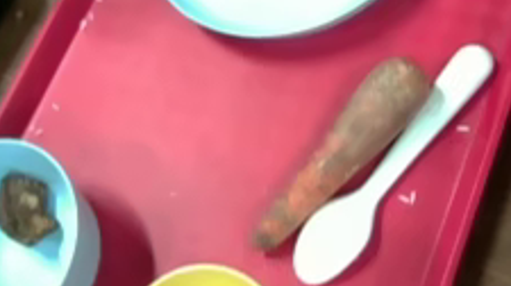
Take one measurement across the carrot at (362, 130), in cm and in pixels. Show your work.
Actual size ≈ 12.1 cm
Endpoints: (268, 248), (415, 65)
Apparent size = √((415 - 268)² + (248 - 65)²) = 235 px
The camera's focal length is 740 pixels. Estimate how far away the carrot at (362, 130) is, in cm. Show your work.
Depth = focal length · actual size / apparent size = 740 · 12.1 / 235 = 38.1 cm
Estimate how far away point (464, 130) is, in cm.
39.5
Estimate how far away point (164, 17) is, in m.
0.47
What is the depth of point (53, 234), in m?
0.43
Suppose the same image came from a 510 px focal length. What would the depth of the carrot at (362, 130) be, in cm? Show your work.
Depth = focal length · actual size / apparent size = 510 · 12.1 / 235 = 26.3 cm
